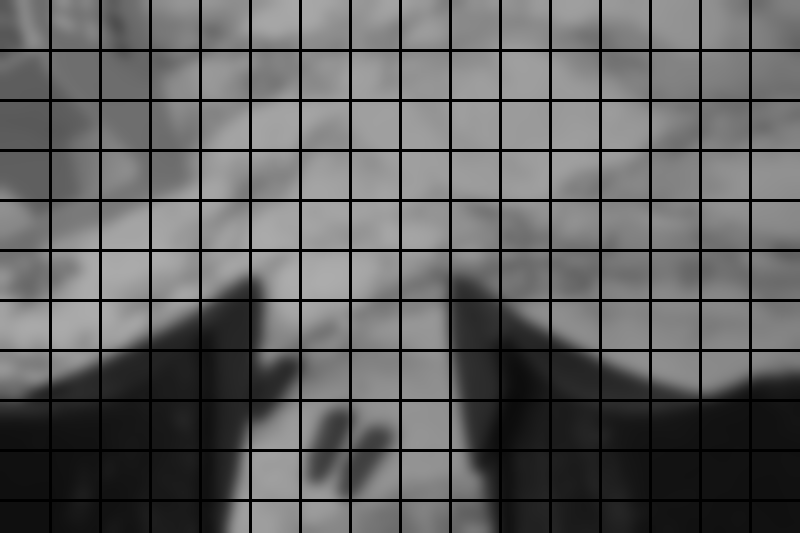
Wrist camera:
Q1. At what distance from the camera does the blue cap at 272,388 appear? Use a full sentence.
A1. By my estimate, the blue cap at 272,388 is 292 mm from the camera.

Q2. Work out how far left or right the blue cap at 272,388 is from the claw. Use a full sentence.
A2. The sideways correction needed to align the end effector with the blue cap at 272,388 is 52 mm to the left.

